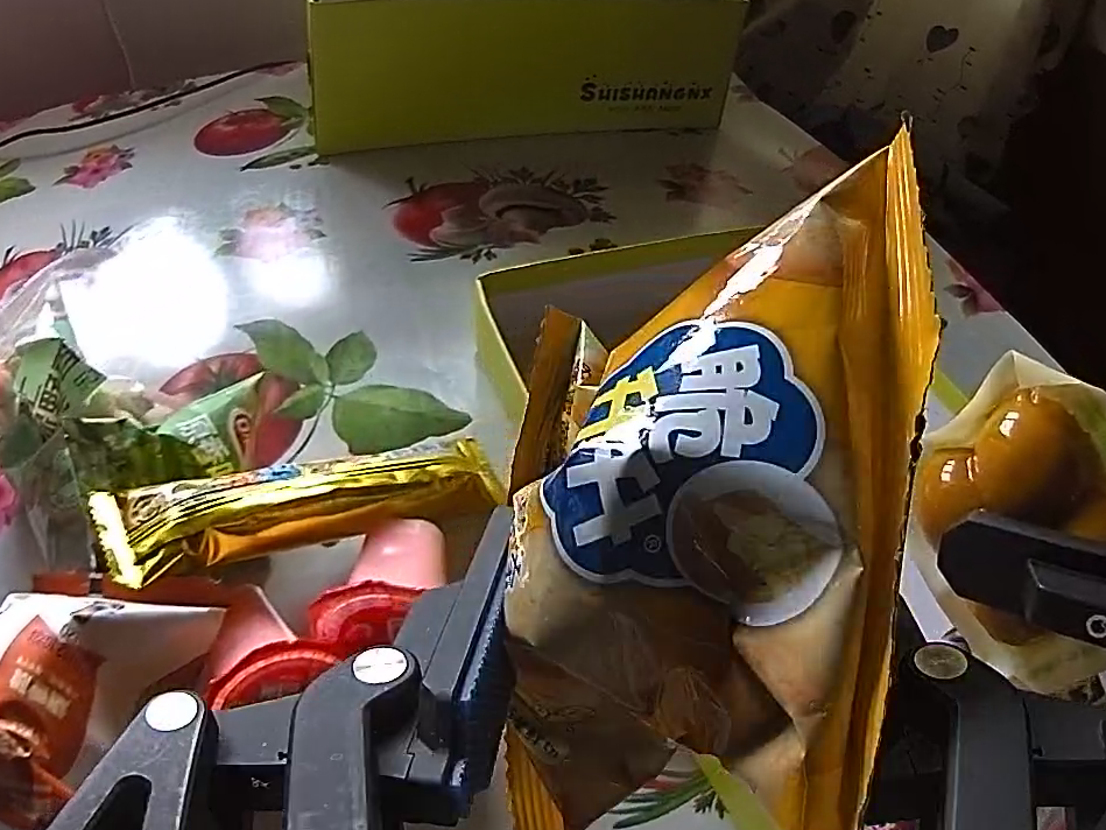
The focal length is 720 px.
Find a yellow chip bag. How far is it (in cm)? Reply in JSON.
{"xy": [710, 549], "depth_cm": 7.9}
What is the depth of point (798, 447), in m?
0.080
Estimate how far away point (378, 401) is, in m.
0.259
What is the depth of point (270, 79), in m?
0.458
